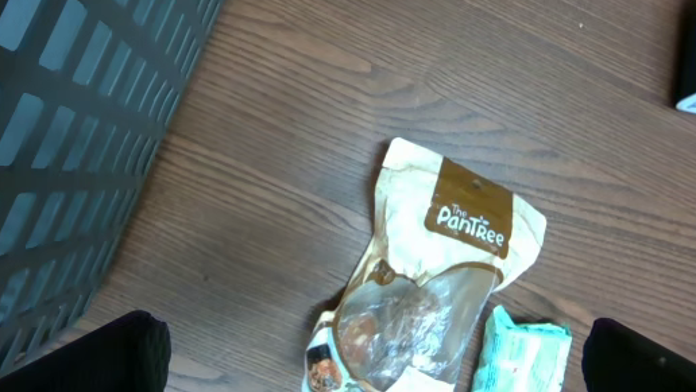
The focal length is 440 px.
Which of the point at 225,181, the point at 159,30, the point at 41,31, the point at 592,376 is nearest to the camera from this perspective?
the point at 592,376

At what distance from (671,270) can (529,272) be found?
14.2cm

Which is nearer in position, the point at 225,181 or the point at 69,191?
the point at 69,191

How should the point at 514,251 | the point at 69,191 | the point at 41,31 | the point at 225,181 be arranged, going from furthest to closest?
the point at 225,181 → the point at 514,251 → the point at 69,191 → the point at 41,31

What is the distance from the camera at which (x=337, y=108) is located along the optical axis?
37.2 cm

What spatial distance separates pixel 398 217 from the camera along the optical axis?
13.30 inches

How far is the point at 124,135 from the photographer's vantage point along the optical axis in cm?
26.4

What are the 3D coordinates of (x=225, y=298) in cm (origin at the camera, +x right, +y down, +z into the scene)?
(-9.8, 8.3, 36.4)

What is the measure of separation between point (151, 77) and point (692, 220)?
47.4 centimetres

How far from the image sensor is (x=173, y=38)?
27.5 centimetres

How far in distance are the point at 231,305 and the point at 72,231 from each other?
0.482ft

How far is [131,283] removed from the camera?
359mm

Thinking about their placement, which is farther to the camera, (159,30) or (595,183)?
(595,183)

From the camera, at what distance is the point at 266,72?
0.367 metres

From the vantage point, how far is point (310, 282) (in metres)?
0.369

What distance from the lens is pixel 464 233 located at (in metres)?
0.327

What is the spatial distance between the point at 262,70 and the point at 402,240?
182 mm

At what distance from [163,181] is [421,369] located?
250 mm

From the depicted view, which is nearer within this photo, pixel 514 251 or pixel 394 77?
pixel 514 251

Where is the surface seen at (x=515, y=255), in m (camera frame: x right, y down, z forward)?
(0.131, 0.046, 0.336)

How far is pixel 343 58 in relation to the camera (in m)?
0.372

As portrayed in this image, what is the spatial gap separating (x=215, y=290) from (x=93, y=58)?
0.716ft

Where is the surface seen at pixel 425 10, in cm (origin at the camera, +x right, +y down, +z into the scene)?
(6.9, -16.5, 37.9)
